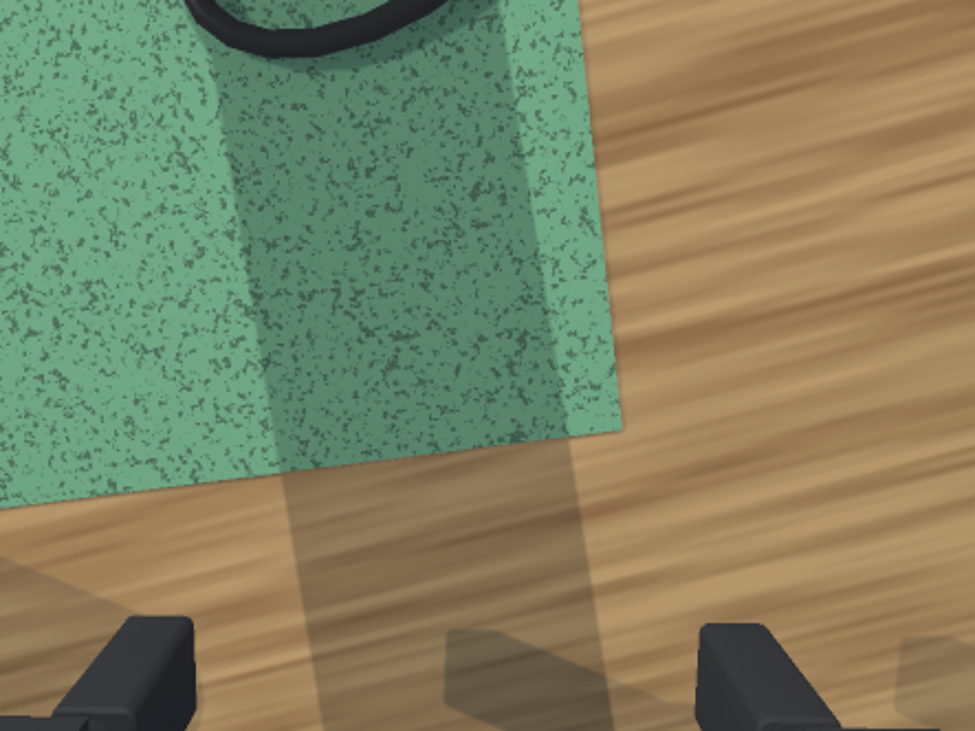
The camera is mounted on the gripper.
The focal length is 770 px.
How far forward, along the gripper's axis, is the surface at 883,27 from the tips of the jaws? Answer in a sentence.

For the fingertips to be even with the surface at 883,27, the arm must advance 3.9 centimeters.

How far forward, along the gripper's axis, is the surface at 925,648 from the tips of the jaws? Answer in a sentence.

For the fingertips to be even with the surface at 925,648, the arm must advance 3.7 centimeters.

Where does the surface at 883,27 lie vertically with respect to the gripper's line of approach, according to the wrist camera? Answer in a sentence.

On the wrist cam picture, the surface at 883,27 is away from where the fingers aim, vertically, by 10.9 centimeters up.

